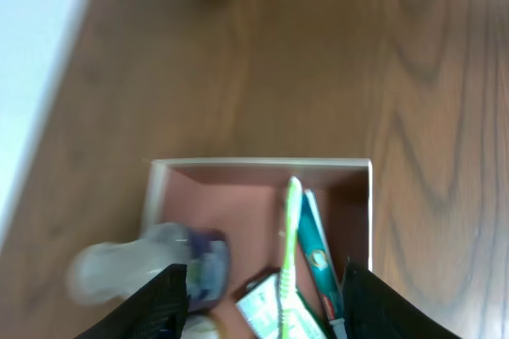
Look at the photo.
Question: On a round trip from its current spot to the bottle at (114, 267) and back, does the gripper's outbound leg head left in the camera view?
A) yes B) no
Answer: A)

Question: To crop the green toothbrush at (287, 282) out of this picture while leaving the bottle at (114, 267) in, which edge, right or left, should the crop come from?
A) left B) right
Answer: B)

